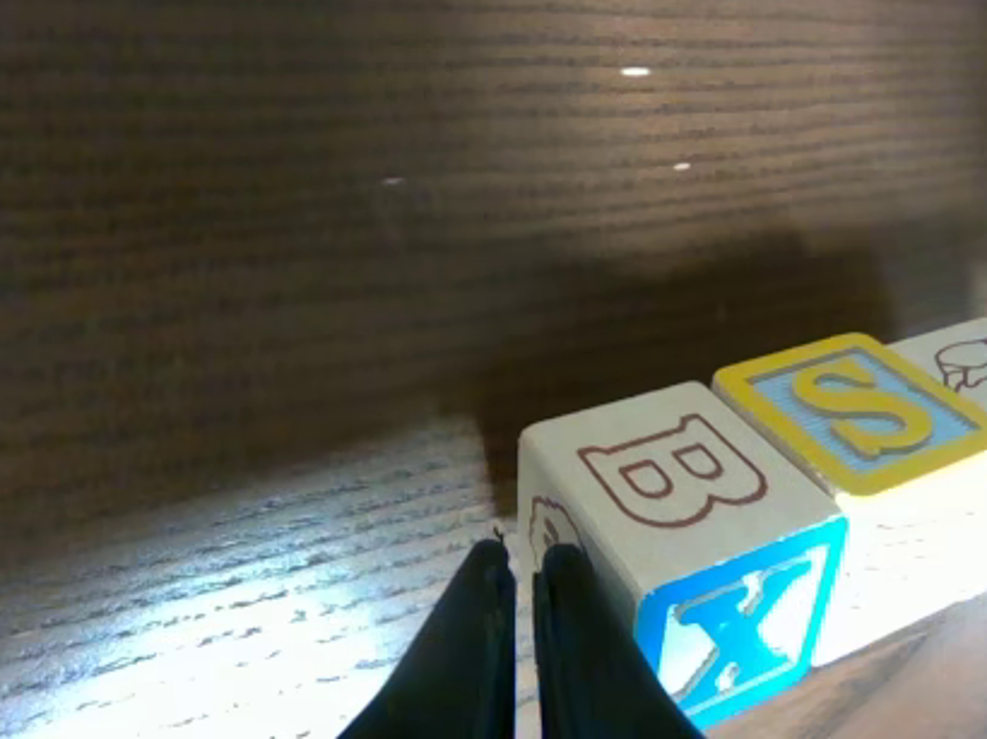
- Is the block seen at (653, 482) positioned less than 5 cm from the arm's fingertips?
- yes
